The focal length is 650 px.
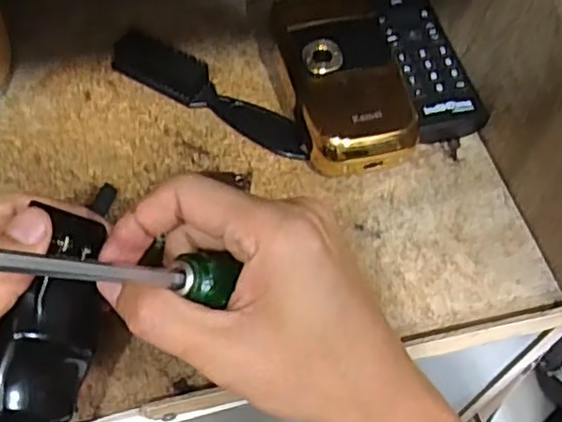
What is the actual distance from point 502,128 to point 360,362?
19.5 centimetres

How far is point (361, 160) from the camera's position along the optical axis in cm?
36.5

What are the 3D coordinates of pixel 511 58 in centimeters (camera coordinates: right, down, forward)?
(12.2, -7.9, 36.2)

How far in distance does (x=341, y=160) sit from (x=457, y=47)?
11.5 cm

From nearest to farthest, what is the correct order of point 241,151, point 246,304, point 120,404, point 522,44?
point 246,304, point 120,404, point 522,44, point 241,151

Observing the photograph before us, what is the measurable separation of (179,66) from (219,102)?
0.031 m

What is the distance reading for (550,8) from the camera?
0.328m

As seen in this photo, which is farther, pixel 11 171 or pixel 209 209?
pixel 11 171

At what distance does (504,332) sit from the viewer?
323 mm

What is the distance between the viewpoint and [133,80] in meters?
0.412

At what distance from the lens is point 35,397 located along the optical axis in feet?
0.868

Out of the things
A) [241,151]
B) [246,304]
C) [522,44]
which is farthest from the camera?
[241,151]

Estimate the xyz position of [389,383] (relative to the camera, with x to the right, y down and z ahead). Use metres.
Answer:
(0.042, 0.068, 0.251)

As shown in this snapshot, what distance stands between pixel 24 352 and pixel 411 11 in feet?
1.021

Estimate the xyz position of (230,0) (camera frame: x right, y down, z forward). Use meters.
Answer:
(-0.035, -0.140, 0.457)

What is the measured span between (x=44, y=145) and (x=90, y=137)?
0.087 feet

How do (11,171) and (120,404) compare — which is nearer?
(120,404)

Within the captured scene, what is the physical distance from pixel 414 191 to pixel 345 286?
145 mm

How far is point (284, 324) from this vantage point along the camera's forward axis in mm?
239

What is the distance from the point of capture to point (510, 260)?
0.353m

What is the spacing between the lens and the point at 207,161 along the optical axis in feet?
1.259

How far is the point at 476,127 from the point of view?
401 mm

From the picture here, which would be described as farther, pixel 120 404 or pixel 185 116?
pixel 185 116
